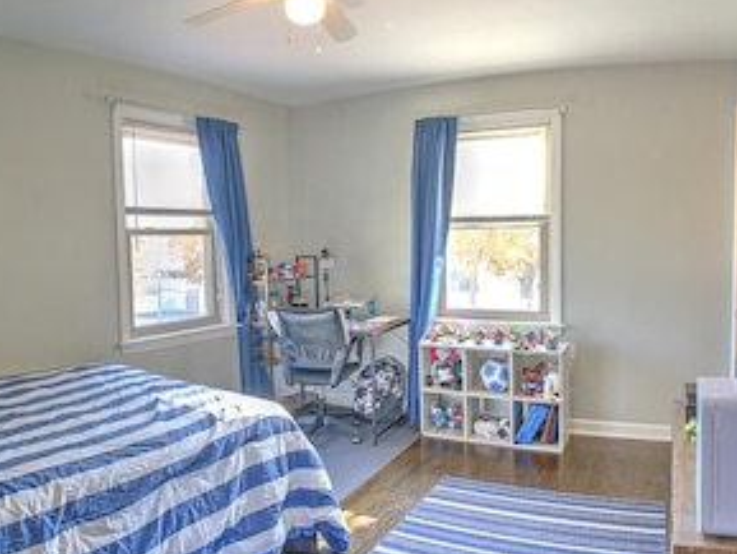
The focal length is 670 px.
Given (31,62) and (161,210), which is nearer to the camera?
(31,62)

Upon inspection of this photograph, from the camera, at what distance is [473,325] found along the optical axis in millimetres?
4737

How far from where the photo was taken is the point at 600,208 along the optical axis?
14.6ft

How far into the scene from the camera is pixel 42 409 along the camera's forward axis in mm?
2765

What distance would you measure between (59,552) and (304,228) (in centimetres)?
378

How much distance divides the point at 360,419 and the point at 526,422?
1192mm

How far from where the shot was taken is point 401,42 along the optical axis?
3724 mm

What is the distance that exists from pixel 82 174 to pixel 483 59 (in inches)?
99.5

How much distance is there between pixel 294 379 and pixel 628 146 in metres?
2.67

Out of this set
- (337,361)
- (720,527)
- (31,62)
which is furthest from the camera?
(337,361)

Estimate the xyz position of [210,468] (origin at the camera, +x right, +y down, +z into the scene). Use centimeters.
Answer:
(-58, 70, 245)

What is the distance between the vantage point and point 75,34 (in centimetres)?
347

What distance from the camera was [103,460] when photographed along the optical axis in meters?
2.20

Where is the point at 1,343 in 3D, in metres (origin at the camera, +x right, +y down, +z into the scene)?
(-1.96, 0.35, 3.51)

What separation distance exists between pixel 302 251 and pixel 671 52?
2.99 meters

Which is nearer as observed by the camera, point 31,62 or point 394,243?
point 31,62

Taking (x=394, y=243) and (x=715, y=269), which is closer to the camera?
(x=715, y=269)

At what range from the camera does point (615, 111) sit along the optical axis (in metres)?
4.38

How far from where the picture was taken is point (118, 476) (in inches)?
84.8

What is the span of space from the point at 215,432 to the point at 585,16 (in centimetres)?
262

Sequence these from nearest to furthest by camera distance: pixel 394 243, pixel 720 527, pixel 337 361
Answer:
1. pixel 720 527
2. pixel 337 361
3. pixel 394 243

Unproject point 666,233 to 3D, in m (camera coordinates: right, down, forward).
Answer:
(1.89, -0.28, 4.32)

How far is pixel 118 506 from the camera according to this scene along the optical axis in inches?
83.1
